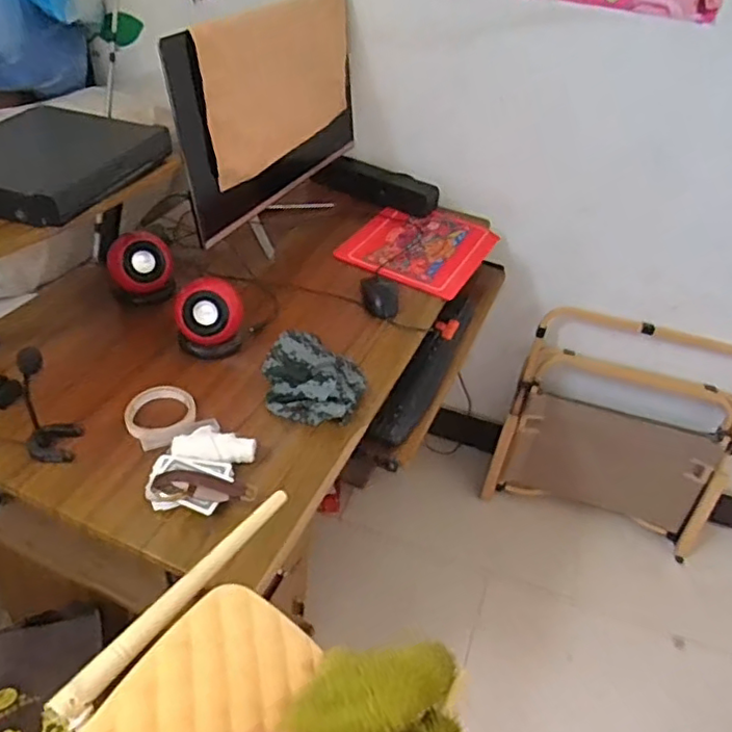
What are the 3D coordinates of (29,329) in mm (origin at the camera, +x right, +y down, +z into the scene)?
(-524, -57, 992)

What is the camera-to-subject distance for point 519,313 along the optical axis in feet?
5.309

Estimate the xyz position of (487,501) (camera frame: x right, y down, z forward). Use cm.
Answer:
(32.4, 36.3, 170.2)

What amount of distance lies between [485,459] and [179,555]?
120.4cm

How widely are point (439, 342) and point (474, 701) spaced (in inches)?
29.16

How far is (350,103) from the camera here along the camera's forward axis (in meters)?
1.412

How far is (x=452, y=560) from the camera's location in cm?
162.1

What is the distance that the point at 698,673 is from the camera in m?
1.402

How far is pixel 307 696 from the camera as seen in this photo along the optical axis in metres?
0.364

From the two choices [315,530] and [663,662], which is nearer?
[663,662]

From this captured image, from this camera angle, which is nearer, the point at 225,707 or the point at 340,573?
the point at 225,707

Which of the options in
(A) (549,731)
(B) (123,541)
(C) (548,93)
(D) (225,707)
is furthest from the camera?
(C) (548,93)

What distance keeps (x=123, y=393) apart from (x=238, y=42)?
23.22 inches

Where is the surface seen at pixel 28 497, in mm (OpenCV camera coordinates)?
(-410, 160, 774)

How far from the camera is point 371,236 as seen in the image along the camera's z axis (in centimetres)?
130.8

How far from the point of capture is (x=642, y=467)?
5.124 ft

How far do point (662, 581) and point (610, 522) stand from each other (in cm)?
18.1

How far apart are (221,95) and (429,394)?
59.4cm

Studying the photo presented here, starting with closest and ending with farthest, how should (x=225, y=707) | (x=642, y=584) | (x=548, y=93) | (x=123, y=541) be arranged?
(x=225, y=707) < (x=123, y=541) < (x=548, y=93) < (x=642, y=584)

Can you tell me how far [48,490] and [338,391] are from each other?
1.265ft

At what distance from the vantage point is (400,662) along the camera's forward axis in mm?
409

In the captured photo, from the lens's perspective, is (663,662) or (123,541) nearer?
(123,541)

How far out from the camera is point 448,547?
5.329 ft
